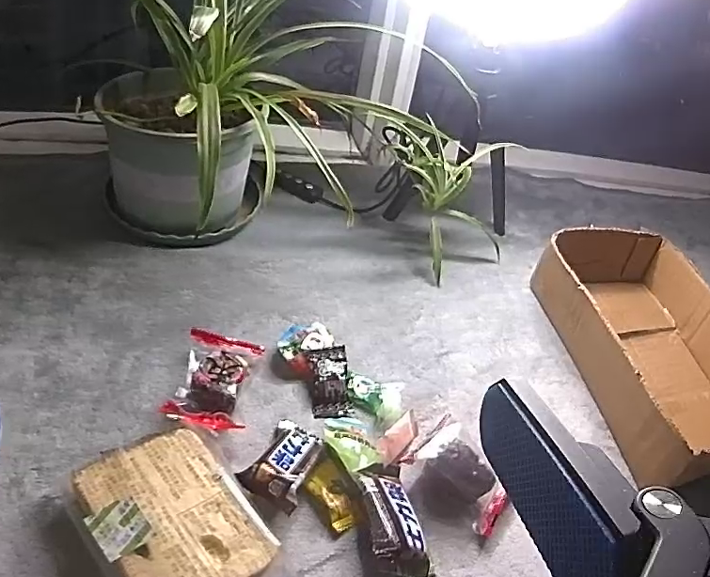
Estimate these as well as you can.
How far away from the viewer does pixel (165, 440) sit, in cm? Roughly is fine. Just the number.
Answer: 32
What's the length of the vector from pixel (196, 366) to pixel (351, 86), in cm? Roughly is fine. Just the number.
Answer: 40
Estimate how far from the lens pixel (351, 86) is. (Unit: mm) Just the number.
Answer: 656
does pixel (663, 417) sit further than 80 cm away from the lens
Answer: No.
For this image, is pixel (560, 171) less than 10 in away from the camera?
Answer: No.
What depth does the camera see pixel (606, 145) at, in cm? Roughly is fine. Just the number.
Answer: 79
